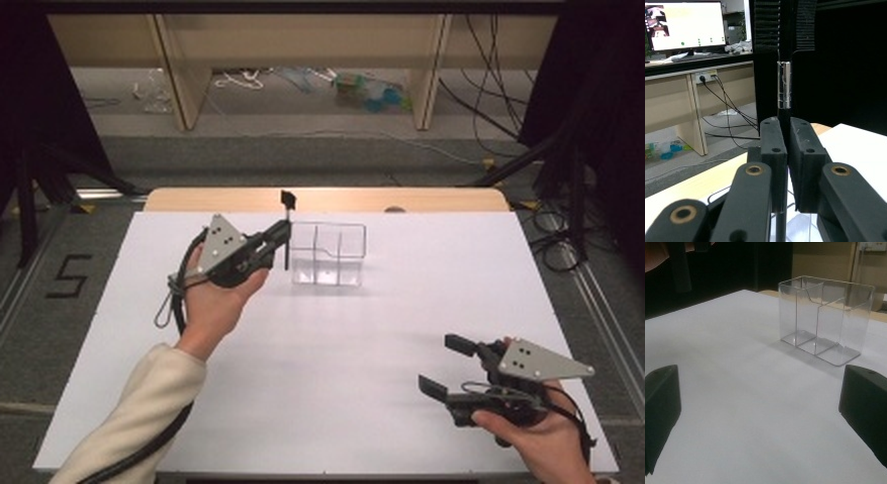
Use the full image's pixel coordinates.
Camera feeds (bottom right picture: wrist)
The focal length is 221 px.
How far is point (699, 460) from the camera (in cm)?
22.4
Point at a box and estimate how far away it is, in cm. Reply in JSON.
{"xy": [825, 317], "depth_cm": 30.4}
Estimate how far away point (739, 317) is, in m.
0.535
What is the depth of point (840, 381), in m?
0.294
